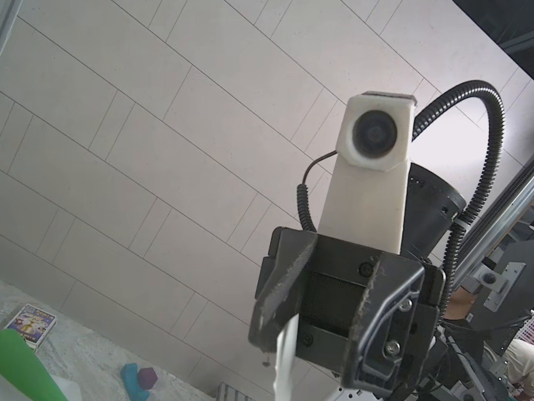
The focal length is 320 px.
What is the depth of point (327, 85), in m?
0.63
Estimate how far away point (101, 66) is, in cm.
59.9
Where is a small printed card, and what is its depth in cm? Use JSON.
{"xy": [31, 322], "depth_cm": 59.0}
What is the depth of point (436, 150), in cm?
67.0
